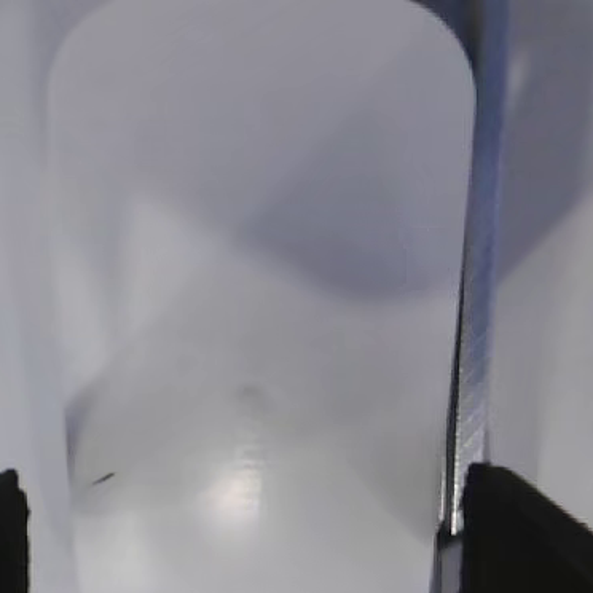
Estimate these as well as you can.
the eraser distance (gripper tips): 2.4 cm
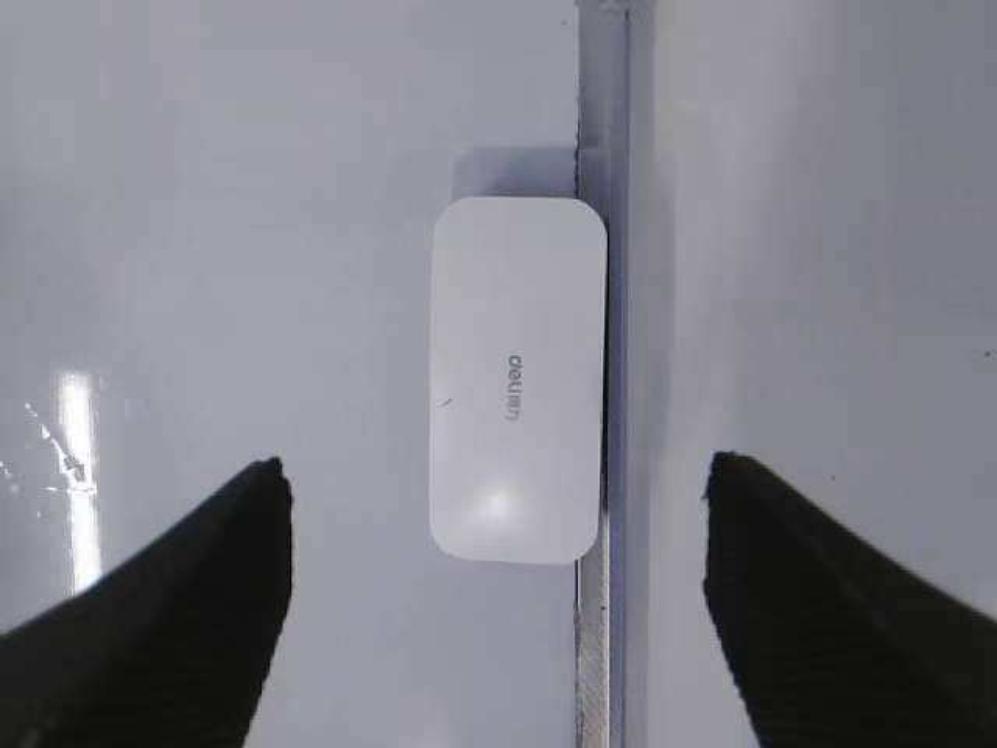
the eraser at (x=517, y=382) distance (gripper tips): 14.5 cm
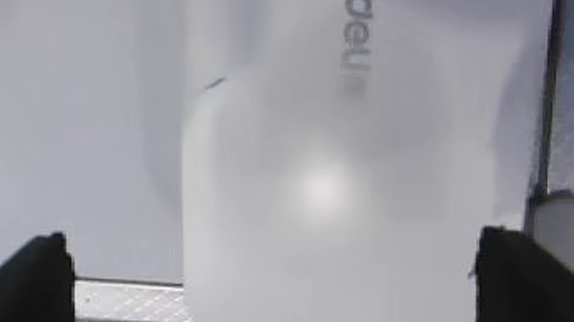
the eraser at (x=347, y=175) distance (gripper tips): 3.2 cm
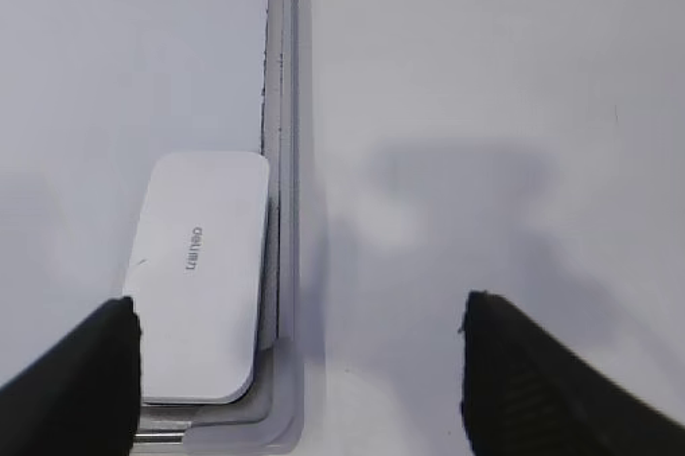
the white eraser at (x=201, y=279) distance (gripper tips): 18.7 cm
